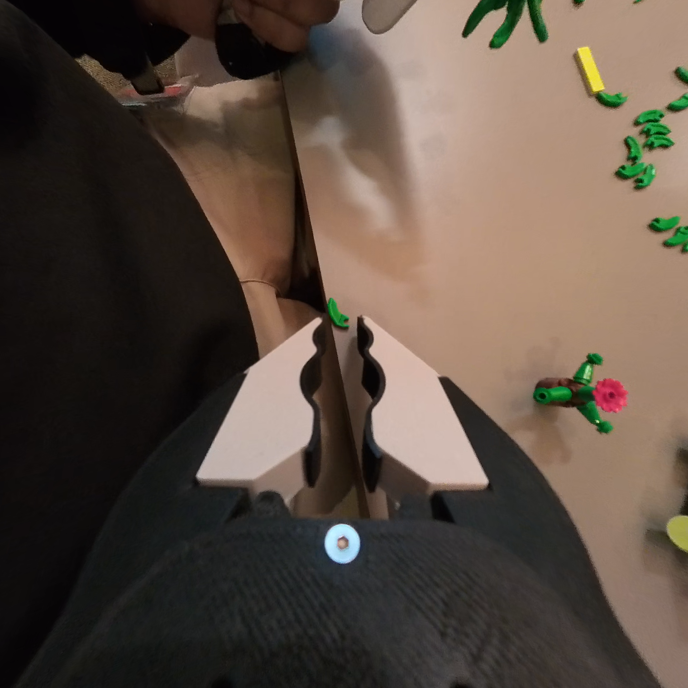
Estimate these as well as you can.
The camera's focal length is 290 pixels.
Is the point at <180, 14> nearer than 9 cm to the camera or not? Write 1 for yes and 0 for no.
0
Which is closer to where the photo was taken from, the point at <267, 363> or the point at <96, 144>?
I'd say the point at <267, 363>.
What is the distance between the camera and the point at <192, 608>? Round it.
Depth: 4 cm.
